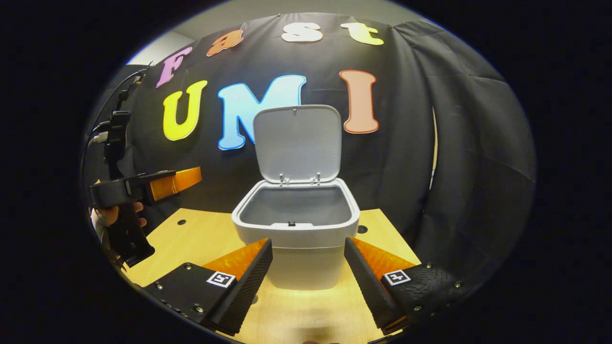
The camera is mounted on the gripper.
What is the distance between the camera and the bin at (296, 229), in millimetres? 196 mm.
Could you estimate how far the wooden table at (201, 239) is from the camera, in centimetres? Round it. 46 cm.
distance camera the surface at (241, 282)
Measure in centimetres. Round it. 6 cm.
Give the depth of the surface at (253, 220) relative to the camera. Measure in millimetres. 290 mm.
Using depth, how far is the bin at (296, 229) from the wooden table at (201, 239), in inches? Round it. 21 in.
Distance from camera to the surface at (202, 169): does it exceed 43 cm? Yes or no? Yes.
